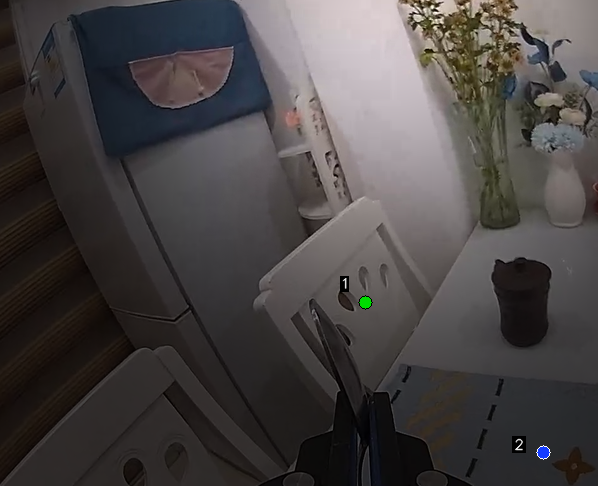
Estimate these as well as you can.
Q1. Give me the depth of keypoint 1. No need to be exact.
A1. ~26 inches

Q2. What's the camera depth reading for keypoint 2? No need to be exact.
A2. ~11 inches

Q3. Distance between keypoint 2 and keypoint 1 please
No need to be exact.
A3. ~16 inches

